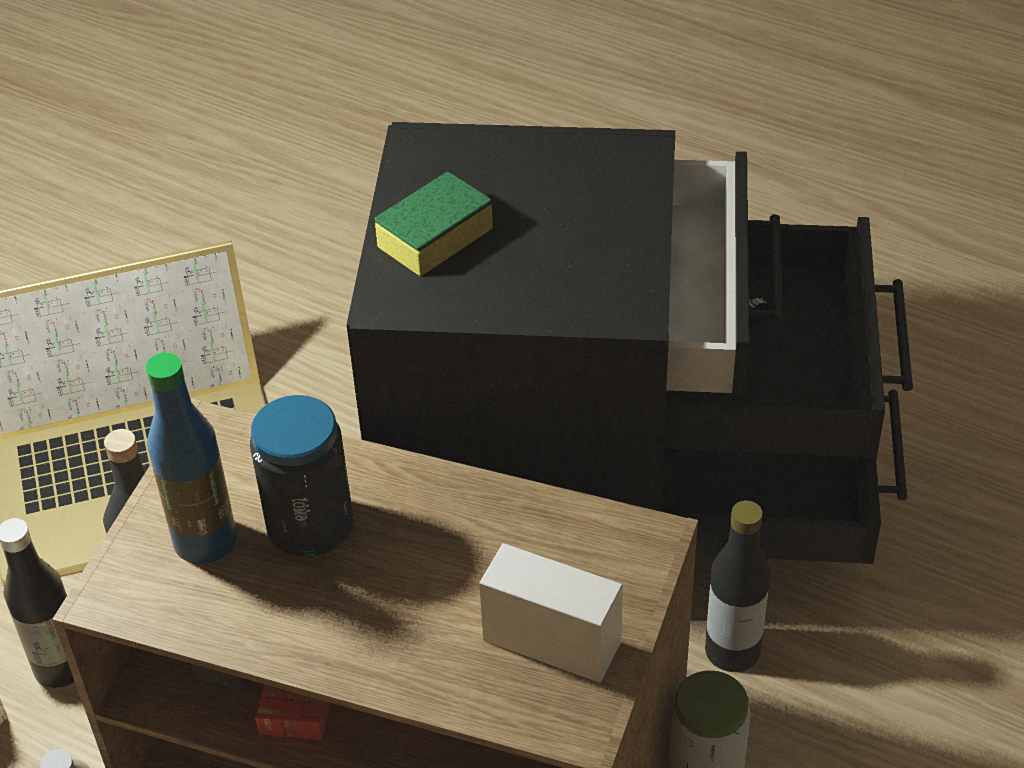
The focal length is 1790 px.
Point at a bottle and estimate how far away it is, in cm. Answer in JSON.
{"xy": [187, 467], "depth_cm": 155.9}
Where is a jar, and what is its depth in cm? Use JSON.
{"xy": [301, 475], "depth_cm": 156.8}
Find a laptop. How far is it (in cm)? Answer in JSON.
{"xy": [102, 381], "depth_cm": 216.2}
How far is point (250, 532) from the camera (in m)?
1.678
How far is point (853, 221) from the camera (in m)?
2.423
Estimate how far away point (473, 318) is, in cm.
169.2
